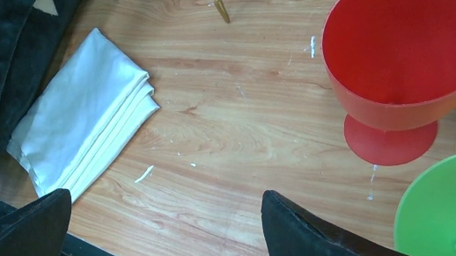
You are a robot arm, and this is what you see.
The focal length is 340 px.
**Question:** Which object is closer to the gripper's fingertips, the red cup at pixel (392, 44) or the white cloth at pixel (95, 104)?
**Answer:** red cup

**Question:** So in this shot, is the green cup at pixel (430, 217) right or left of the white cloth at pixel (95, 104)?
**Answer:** right

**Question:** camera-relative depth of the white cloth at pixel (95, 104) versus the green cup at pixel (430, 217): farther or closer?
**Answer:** farther

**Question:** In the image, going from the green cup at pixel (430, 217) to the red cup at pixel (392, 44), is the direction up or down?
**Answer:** up

